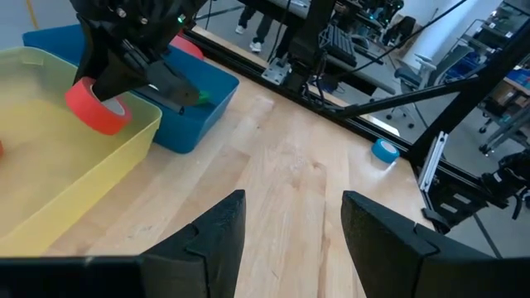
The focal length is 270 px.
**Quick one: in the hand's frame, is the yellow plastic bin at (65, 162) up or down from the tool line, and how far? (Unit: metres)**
down: 0.058

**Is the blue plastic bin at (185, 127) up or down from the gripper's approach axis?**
down

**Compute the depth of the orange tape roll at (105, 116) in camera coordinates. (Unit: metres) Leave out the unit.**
0.271

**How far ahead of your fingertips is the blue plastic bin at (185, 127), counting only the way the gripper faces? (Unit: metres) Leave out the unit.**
0.243

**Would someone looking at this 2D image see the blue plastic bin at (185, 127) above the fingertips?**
yes

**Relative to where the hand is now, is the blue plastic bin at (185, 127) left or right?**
left

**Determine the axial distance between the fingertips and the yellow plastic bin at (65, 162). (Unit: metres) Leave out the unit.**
0.180

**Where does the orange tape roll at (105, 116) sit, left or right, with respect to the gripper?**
left

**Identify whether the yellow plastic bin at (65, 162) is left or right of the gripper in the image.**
left

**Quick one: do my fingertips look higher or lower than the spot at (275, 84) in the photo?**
lower

